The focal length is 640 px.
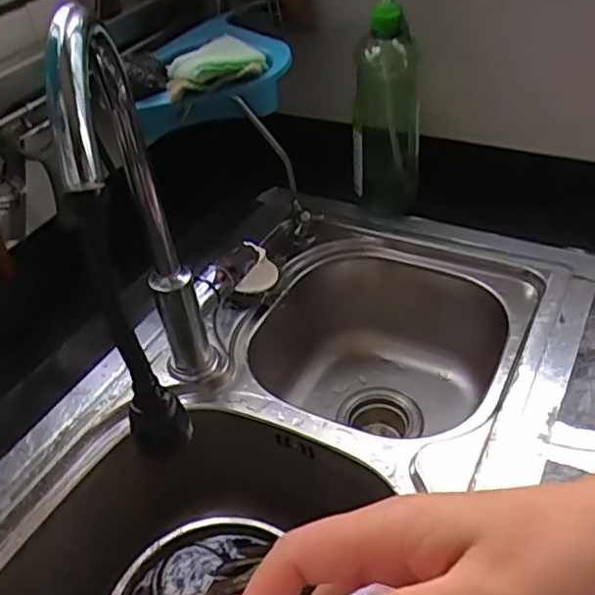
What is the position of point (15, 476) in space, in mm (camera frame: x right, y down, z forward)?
(-261, 165, 594)

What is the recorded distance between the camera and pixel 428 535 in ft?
0.682

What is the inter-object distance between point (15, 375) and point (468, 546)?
69.4cm

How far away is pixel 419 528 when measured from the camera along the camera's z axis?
0.210 metres

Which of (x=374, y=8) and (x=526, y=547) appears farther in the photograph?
(x=374, y=8)

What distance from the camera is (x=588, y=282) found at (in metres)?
0.736

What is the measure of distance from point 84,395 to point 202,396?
12.2 cm

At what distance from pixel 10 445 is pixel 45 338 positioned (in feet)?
0.571

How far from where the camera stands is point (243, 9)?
84.0cm

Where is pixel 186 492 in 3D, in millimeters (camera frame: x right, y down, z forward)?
(-121, 213, 697)

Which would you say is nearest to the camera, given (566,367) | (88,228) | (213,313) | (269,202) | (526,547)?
(526,547)

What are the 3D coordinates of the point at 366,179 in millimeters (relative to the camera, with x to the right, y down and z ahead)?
(93, -159, 865)

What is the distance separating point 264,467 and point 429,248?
347mm

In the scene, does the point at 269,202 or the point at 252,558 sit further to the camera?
the point at 269,202

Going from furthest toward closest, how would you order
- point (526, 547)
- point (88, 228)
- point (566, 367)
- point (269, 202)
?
point (269, 202), point (566, 367), point (88, 228), point (526, 547)

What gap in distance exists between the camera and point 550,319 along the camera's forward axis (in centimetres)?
69.1

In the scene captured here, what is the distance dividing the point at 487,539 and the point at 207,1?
844 millimetres

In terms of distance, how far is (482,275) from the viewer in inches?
30.83

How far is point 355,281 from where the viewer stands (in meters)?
0.861

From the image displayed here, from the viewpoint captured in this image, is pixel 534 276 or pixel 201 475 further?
pixel 534 276

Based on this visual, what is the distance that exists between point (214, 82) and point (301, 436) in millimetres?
393

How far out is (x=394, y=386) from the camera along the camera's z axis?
34.49 inches

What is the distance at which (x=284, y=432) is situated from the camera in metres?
0.639
